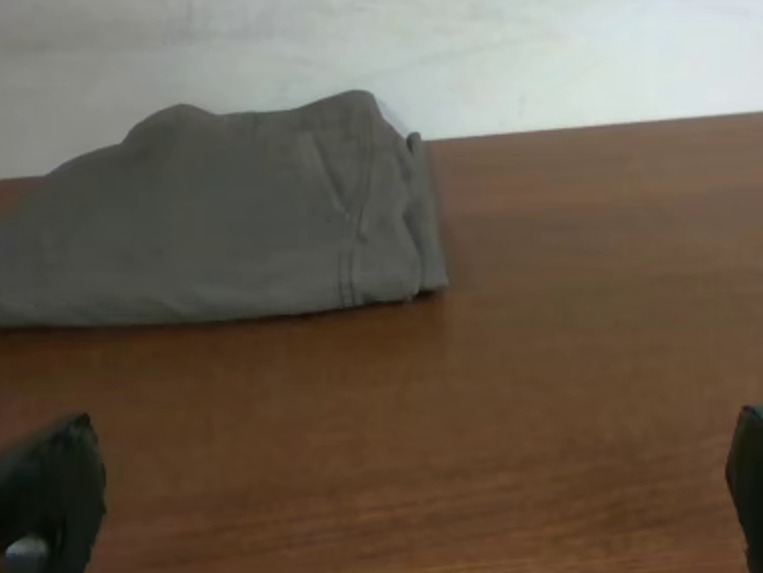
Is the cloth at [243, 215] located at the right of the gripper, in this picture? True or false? false
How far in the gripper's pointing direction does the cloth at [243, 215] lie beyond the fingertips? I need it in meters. 0.342 m
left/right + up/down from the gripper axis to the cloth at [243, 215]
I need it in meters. 0.125 m left, then 0.130 m down
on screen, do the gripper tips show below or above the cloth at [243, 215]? below
